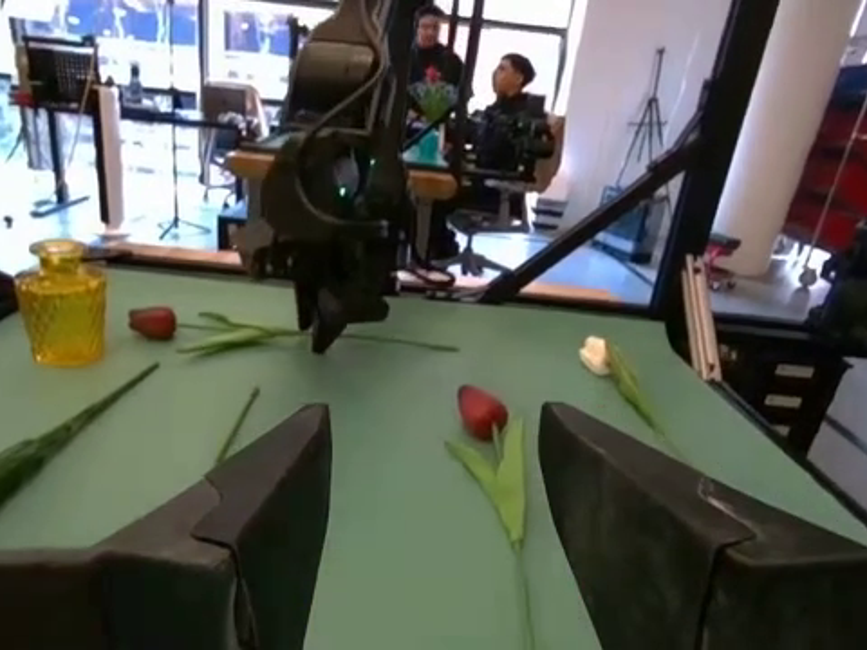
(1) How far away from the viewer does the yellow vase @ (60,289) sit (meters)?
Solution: 0.483 m.
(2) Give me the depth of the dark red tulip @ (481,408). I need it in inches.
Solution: That's 17.6 in.
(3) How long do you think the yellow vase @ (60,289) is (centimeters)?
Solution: Looks like 10.7 cm.
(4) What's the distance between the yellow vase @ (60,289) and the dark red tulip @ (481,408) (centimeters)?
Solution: ~35.7 cm
